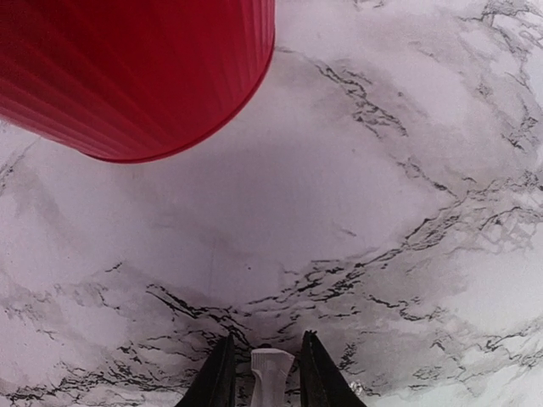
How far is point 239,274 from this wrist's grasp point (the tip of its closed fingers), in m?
0.029

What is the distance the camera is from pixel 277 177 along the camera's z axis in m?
0.100

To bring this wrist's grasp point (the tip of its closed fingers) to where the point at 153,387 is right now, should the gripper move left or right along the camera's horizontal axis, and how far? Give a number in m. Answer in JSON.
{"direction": "left", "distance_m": 0.045}

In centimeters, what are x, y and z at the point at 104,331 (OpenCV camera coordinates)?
(-6.3, 5.1, 9.5)

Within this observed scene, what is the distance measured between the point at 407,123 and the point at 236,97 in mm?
66

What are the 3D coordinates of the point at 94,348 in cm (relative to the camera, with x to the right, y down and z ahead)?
(-6.9, 6.0, 9.5)

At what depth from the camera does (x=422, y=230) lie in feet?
0.323

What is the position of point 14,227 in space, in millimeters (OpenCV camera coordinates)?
(-113, 12, 98)

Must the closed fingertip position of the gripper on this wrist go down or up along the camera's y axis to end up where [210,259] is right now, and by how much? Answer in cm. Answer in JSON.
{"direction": "up", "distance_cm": 3.2}

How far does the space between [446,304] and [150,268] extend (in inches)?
4.51

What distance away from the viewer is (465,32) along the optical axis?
10.6cm

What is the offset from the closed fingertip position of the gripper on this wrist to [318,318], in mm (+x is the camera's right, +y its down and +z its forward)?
(18, -11, 3)

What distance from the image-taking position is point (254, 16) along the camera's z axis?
0.232 ft

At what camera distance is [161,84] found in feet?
0.206

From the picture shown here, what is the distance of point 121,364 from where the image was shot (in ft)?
0.309

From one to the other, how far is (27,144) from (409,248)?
0.167 metres

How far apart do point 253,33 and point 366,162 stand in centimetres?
5.8

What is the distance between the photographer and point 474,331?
9.5 cm

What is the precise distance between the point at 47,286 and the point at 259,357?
92 mm

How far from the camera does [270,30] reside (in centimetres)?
9.3

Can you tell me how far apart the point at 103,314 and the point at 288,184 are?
0.282ft

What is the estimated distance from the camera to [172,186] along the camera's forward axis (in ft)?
0.327
